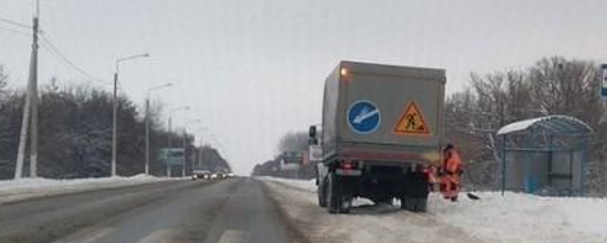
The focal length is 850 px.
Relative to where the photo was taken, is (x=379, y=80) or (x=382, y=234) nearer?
(x=382, y=234)

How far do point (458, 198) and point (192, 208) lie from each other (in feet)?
23.1

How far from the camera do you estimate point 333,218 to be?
18821mm

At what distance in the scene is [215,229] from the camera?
16.1 meters

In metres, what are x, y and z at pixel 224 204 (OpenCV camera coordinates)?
(-2.36, 2.48, 25.74)

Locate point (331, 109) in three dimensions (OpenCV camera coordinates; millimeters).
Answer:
(693, -283, 20862)

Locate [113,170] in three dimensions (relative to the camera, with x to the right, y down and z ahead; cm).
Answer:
(-1493, 391, 6846)

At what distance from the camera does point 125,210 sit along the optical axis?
70.6 ft

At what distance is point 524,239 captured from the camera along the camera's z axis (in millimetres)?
13203

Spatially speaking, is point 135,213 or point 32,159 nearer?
point 135,213

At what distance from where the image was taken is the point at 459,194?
80.3ft

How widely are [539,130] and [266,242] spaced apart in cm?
1307

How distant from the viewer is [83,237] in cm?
1397

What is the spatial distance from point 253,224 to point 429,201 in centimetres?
702

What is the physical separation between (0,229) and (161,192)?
20337mm

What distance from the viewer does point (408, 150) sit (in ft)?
63.3

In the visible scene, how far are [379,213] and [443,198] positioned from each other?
102 inches

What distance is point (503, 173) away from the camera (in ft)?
83.1

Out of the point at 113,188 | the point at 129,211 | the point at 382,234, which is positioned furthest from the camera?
the point at 113,188

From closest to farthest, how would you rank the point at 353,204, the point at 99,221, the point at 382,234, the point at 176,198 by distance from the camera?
the point at 382,234 < the point at 99,221 < the point at 353,204 < the point at 176,198

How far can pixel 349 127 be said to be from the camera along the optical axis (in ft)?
63.7

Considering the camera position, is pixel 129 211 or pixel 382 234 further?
pixel 129 211

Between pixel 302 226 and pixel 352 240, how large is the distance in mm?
3247
